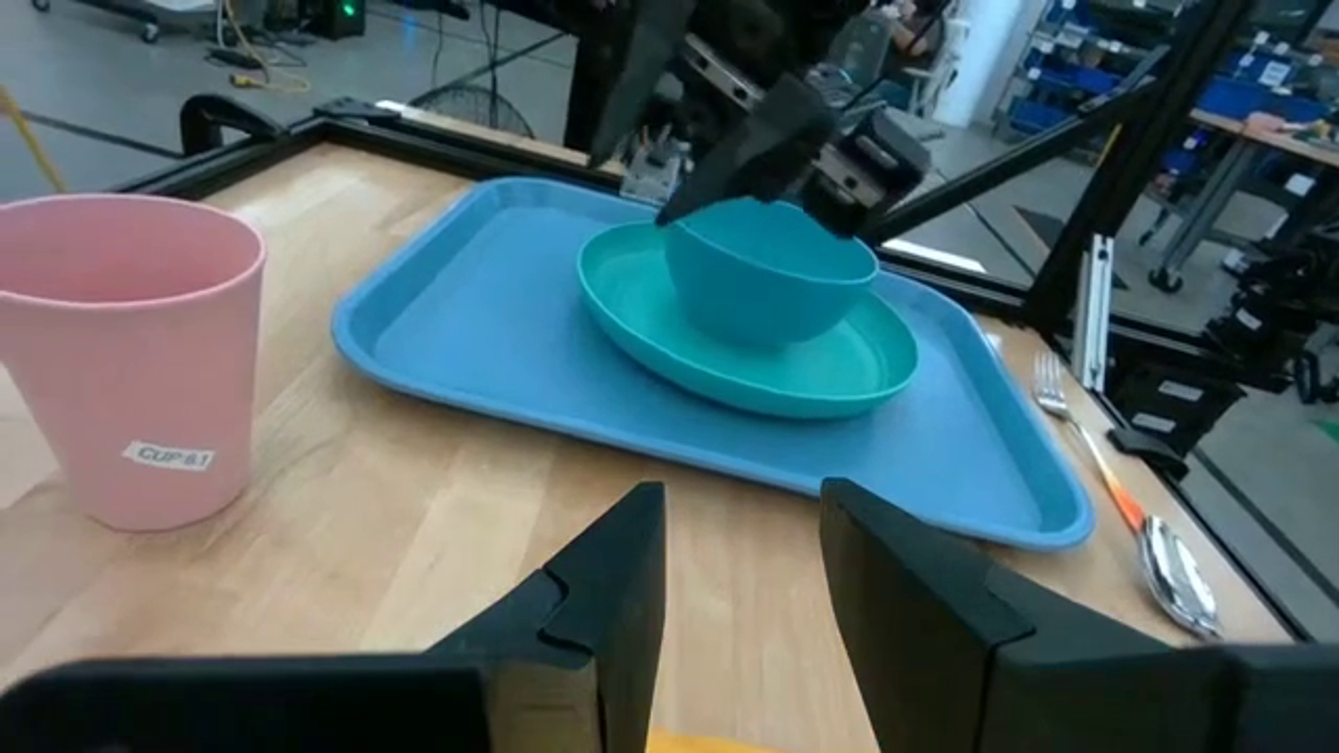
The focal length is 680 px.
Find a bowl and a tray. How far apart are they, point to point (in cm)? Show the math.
Bowl: pixel (768, 275), depth: about 41.3 cm
Tray: pixel (467, 327), depth: about 43.3 cm
Difference across the image: about 19.2 cm
Depth difference = 43.3 - 41.3 = 2.0 cm
Distance = sqrt(difference across the image^2 + depth difference^2) = sqrt(19.2^2 + 2.0^2) = 19.3 cm
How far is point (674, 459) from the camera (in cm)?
34.6
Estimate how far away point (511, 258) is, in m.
0.528
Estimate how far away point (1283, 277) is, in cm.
67.8
